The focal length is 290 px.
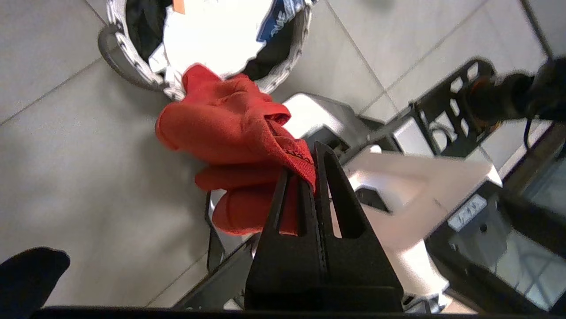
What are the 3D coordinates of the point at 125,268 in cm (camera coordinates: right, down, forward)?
(-46.7, 31.2, 84.2)

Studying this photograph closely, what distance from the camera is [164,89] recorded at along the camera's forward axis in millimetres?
530

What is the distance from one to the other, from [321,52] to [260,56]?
0.47 meters

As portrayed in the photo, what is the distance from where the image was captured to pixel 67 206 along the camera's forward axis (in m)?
0.80

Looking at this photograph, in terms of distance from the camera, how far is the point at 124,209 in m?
0.83

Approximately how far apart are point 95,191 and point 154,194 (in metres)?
0.15

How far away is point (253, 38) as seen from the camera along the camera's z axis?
561 millimetres

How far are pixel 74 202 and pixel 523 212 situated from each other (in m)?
0.97

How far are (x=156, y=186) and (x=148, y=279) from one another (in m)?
0.28

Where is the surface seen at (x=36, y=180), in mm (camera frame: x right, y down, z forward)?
(-667, 48, 773)

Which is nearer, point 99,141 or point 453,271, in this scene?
point 453,271

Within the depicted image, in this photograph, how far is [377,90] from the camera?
3.478 ft

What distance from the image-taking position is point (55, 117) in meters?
0.78

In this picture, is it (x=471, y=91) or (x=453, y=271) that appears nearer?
(x=453, y=271)

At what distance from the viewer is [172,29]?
53.1 cm

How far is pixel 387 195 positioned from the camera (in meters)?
0.43

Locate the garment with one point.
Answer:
[225,128]

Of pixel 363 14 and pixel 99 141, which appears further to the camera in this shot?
pixel 363 14
